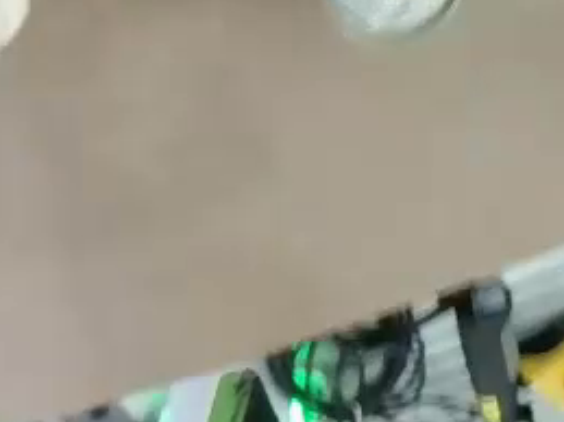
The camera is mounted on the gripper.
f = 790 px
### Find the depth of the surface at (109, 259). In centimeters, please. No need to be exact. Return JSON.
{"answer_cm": 54}

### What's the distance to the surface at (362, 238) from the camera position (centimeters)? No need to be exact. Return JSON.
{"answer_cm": 52}

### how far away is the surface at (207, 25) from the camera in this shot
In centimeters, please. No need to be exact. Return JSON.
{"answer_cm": 43}

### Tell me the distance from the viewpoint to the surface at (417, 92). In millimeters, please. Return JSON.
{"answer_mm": 450}

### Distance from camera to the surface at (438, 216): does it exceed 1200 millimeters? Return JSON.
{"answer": false}

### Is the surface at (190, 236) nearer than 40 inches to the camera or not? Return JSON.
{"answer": true}

